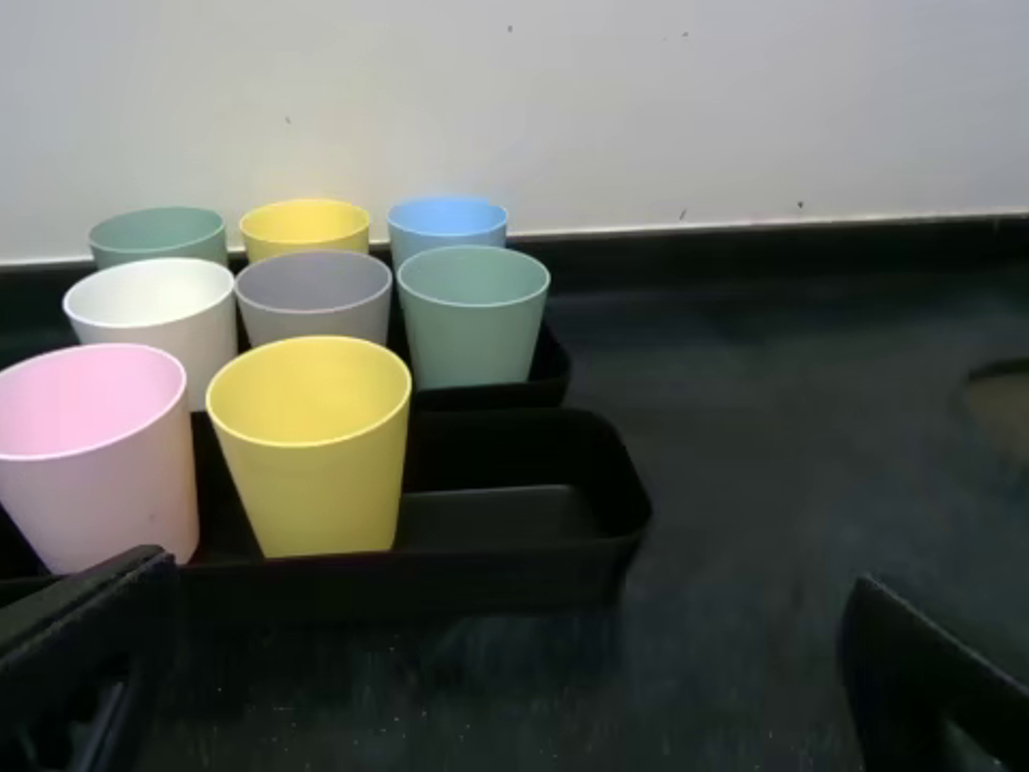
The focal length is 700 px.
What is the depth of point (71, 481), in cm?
23.3
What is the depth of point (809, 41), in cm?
48.1
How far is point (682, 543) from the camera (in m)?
0.316
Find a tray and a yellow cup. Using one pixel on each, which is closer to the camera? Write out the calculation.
Tray: pixel (524, 515), depth: about 32.8 cm
Yellow cup: pixel (305, 395), depth: about 28.8 cm
Compare the depths: 28.8 < 32.8
Closer to the camera: yellow cup
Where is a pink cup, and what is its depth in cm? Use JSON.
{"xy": [71, 429], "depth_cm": 28.2}
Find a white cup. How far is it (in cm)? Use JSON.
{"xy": [157, 301], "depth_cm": 36.1}
